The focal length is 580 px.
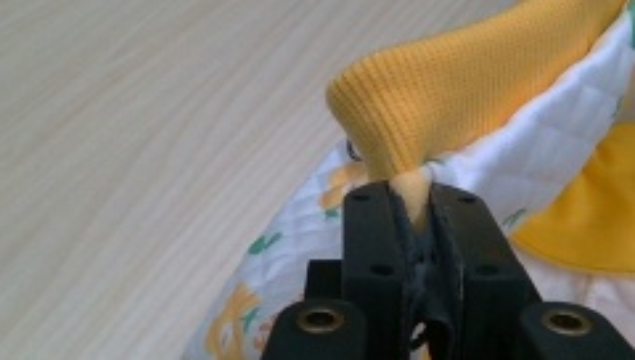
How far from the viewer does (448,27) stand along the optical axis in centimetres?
32.0

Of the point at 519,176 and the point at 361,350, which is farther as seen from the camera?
the point at 519,176

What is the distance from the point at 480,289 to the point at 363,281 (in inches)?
0.61

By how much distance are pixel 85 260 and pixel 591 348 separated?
8.91 inches

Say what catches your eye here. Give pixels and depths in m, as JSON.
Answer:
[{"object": "ribbed orange waistband", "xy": [488, 72], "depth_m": 0.110}]

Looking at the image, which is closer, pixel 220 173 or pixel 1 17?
pixel 220 173

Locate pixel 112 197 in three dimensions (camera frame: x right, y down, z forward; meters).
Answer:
(-0.092, 0.008, 0.268)

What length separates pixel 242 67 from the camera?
0.312 m

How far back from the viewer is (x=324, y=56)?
0.314 metres

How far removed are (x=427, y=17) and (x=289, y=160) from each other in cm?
12.5

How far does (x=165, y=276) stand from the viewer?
24.1cm

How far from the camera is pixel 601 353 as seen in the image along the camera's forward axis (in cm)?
6.2

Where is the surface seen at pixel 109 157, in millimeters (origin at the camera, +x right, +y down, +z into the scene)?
(-98, -10, 282)

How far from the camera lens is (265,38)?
325 millimetres

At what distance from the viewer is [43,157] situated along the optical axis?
0.285 metres

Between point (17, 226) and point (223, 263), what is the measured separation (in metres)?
0.096

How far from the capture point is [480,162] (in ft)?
0.377

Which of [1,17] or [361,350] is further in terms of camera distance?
[1,17]
